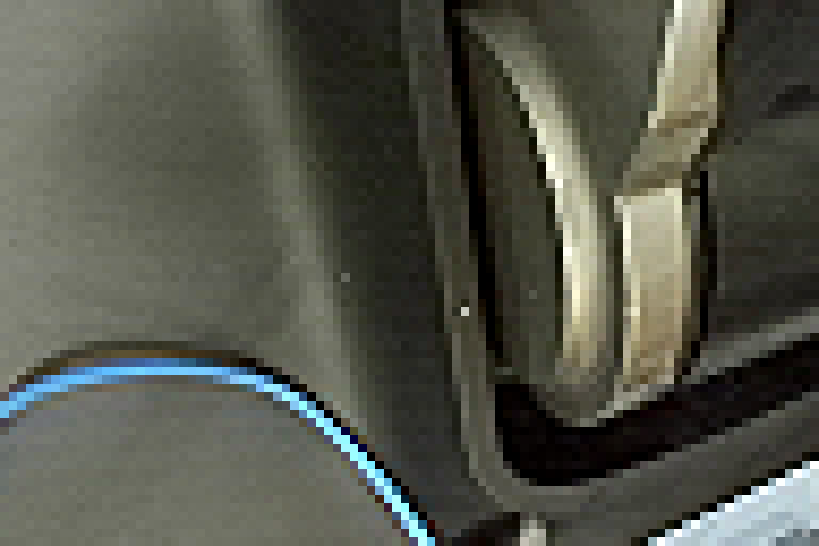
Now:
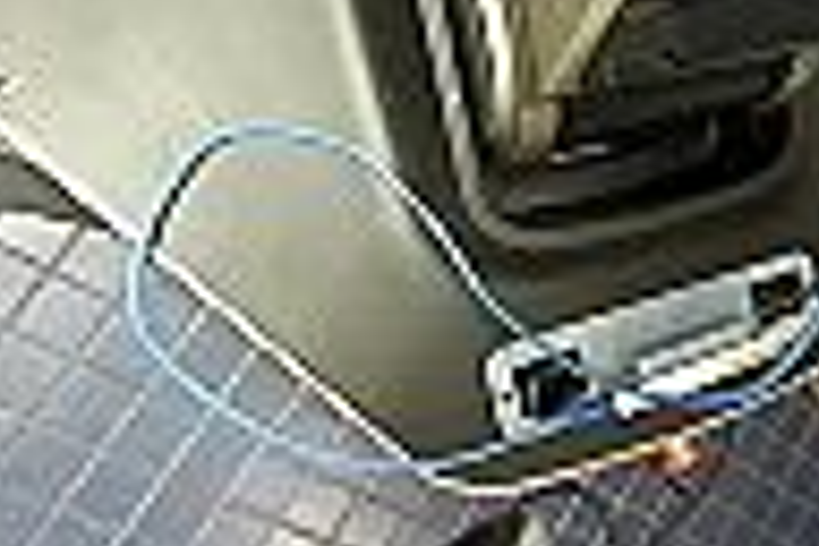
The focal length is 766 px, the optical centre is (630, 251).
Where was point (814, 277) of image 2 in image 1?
out of view
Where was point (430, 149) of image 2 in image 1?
[417, 376]
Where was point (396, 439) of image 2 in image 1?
out of view
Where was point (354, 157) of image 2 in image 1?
[284, 384]
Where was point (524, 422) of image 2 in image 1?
out of view
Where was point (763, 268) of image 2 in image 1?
out of view
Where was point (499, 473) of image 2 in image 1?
out of view
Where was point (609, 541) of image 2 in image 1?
out of view
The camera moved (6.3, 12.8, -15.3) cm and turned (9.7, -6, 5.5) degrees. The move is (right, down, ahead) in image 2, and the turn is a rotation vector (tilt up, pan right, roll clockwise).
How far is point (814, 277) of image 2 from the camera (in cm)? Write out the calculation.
Match in image 1: out of view, so can't triangulate
Depth ≈ 49.0 cm
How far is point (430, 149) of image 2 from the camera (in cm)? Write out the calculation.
Match in image 1: (417, 376)
Lens distortion: small
Without the rotation = (417, 376) rotated by (-9.7, 6, -5.5) degrees = (513, 526)
Shift in y = 526 - 149 = 377 px
Pixels from centre = 526 - 251 = 275 px
Depth = (focal length * move down - pixels from centre * move ahead) / shift = (766 * 12.8 - 275 * (-15.3)) / 377 = (9804.8 - (-4207.5)) / 377 = 14012.3 / 377 = 37.2 cm
